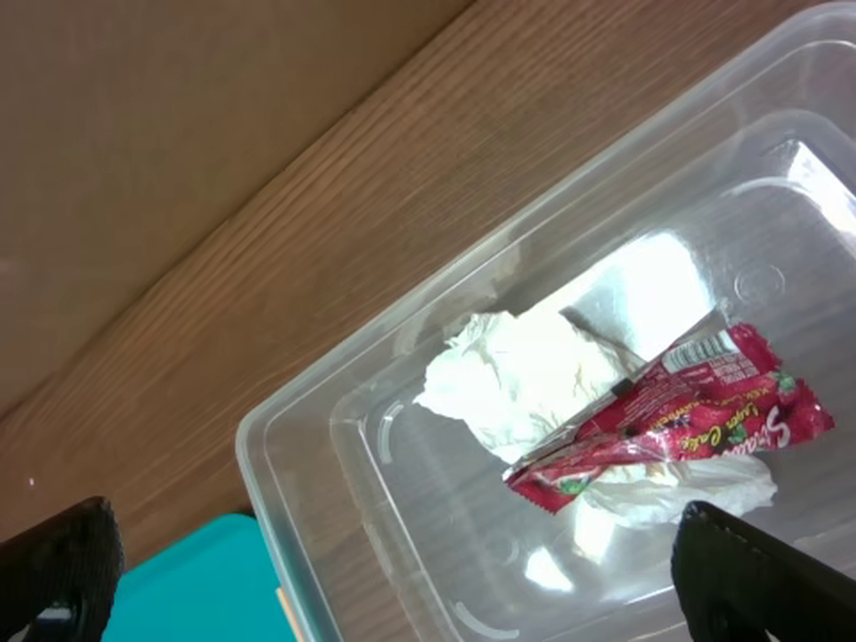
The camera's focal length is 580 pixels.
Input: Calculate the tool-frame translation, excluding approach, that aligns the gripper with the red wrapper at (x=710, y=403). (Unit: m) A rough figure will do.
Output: 0.14 meters to the right; 0.06 meters down
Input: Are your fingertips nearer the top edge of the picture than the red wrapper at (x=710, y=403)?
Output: no
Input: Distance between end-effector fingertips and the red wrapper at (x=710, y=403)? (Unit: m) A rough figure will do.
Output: 0.20 meters
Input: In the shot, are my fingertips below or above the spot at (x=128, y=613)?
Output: above
